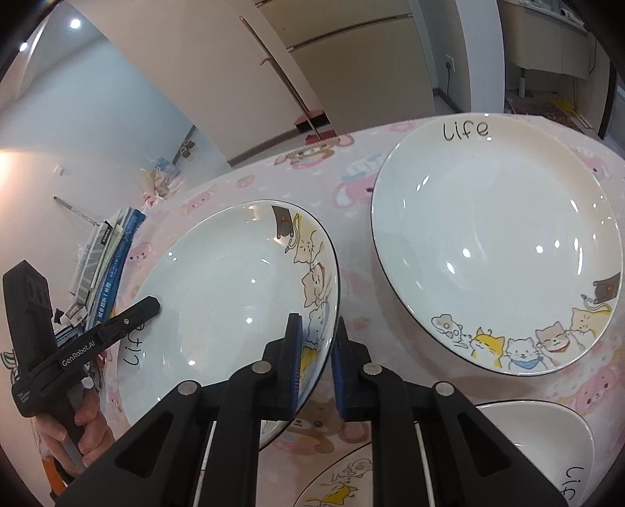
**Along the viewing direction, how far away is the spot at (255, 67)? Roughly is fine.**
1.01 meters

**Distance of the spot at (440, 328) from the lens? Roughly is fine.**
0.11 meters

**Is the separation between the spot at (307, 240) and the camera under 0.3 meters? Write 1 for yes and 0 for no.**
1

**Estimate the camera's range to the spot at (127, 365). Roughly is fine.**
0.15 meters

**Need to know the nearer one: the spot at (177, 346) or the spot at (397, 258).**
the spot at (397, 258)

**Guess how far the spot at (415, 306) is from the lens. Roughly is fine.**
0.12 meters

**Checking: how far is the spot at (307, 240) from the spot at (397, 258)? Roughly is fine.**
0.06 meters

